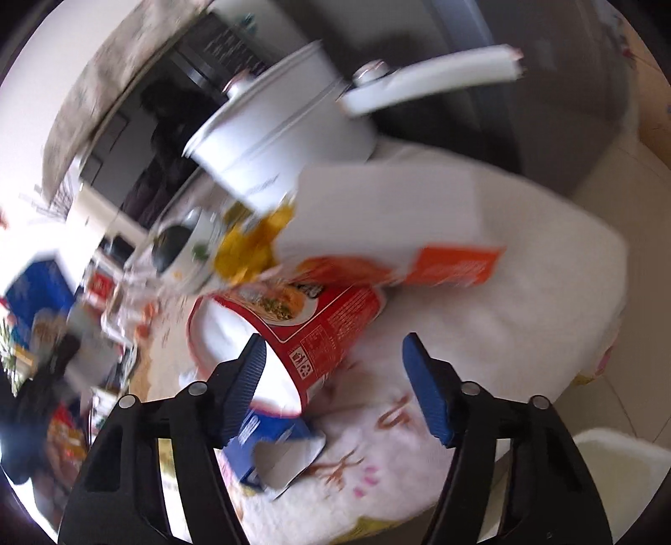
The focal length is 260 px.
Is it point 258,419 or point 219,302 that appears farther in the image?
point 258,419

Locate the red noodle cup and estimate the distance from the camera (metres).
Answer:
[310, 331], 0.142 metres

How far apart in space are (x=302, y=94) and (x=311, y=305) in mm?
216

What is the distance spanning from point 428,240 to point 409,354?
0.193 ft

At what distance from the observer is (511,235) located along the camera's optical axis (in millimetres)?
161

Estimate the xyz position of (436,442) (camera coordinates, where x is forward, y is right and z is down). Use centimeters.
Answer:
(12.3, 6.1, 10.2)

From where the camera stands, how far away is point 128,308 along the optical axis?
0.481m

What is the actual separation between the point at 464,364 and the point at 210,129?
30.0 centimetres

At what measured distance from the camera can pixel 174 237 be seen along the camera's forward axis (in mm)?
388

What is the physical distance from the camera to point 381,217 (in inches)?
5.25

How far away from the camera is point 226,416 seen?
0.232ft

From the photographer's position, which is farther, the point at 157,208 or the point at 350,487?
the point at 157,208

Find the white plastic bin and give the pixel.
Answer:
[621, 470]

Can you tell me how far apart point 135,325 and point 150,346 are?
104 mm

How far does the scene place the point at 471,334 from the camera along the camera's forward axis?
0.485ft

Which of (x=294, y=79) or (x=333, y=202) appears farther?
(x=294, y=79)

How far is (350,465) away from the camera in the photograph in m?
0.142

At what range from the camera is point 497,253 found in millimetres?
124

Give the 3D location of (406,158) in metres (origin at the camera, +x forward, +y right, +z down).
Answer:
(0.280, 0.085, -0.138)
